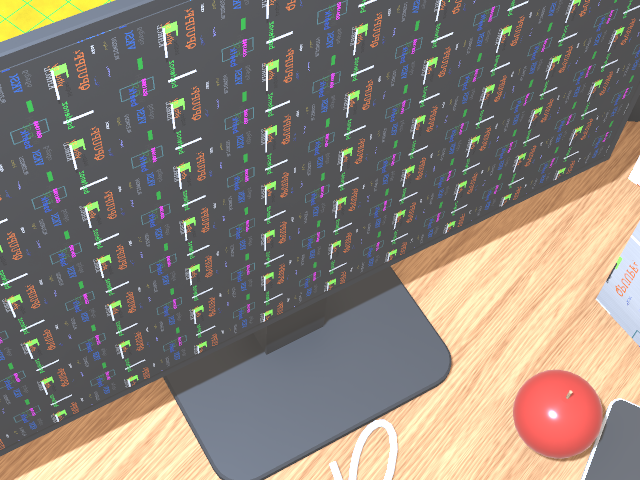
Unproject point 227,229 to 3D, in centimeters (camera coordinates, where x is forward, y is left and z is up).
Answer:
(66.5, 5.8, 0.7)

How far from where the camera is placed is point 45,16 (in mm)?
1965

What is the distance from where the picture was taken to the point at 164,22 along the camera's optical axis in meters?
0.489

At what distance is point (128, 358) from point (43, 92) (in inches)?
11.38

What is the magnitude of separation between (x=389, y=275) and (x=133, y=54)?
0.469m

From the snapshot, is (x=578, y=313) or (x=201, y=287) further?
(x=578, y=313)

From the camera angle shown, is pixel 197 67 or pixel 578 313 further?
pixel 578 313

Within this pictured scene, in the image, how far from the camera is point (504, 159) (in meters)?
0.800

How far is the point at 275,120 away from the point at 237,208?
2.99 inches

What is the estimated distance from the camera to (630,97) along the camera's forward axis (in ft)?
2.733

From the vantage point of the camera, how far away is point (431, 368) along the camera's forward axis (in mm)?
878

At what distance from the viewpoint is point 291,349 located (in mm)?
881

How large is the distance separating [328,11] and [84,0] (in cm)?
154.9

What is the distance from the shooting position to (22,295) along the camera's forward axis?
1.976 ft

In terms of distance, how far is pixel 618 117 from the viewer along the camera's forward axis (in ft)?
2.793

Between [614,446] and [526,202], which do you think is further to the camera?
[526,202]

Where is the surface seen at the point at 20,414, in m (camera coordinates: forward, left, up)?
(0.712, 0.201, -0.117)
